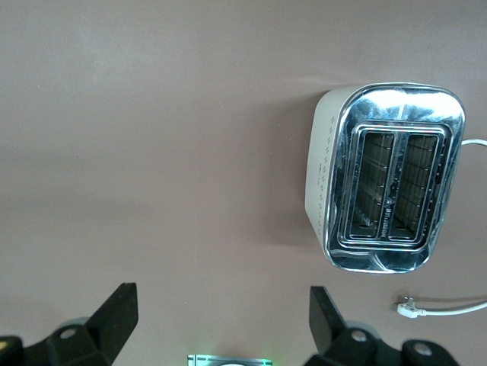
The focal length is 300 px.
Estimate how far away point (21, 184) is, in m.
0.566
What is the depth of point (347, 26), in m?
0.480
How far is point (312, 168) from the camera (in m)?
0.485
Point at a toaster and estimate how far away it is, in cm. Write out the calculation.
Pixel: (386, 141)
Edge pixels: (368, 272), (393, 83)
Apparent size = √((393 - 368)² + (272 - 83)²) = 191 px
Actual size ≈ 24.5 cm
Depth = focal length × actual size / apparent size = 300 × 24.5 / 191 = 38.5 cm
